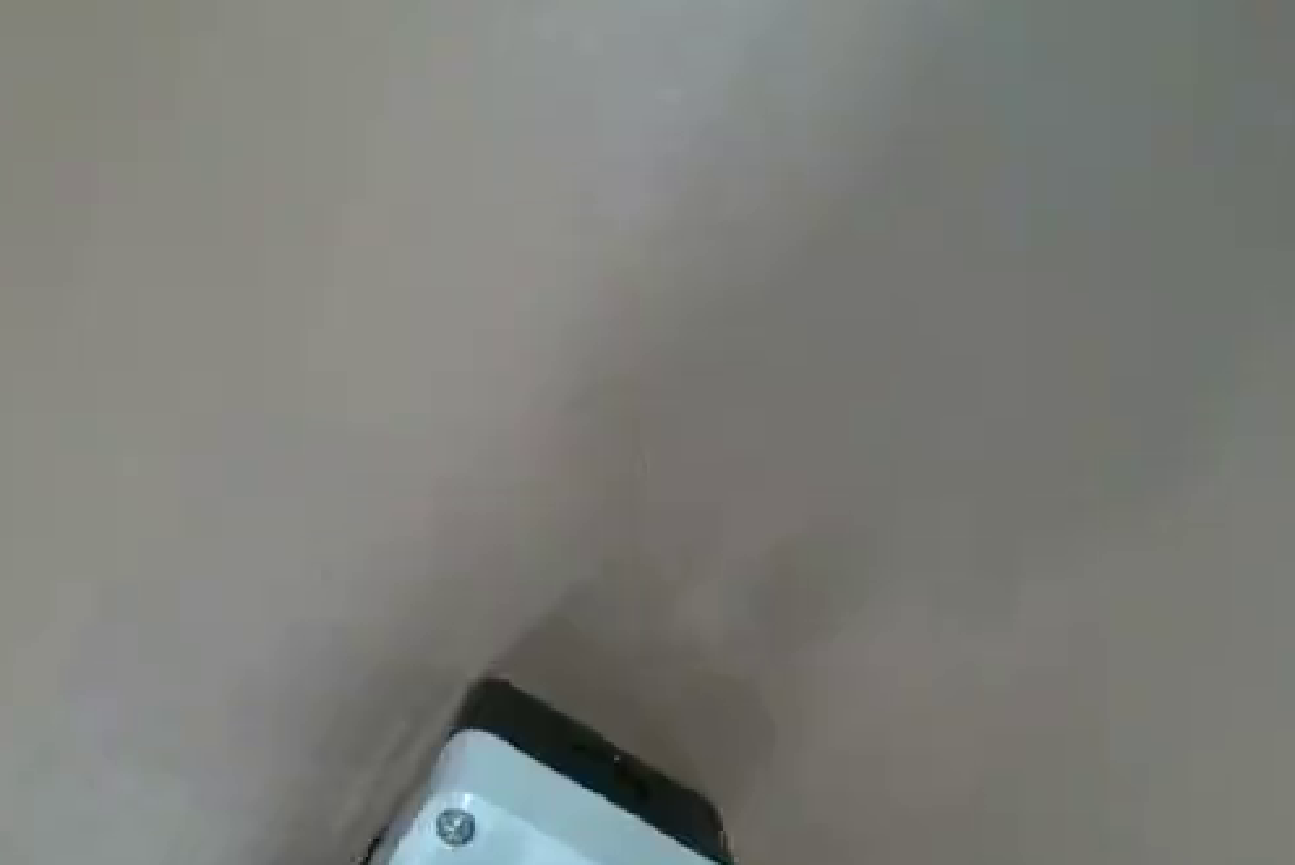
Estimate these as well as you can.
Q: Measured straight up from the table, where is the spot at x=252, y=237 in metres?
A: About 0.000 m.
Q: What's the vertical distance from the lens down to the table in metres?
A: About 0.229 m.
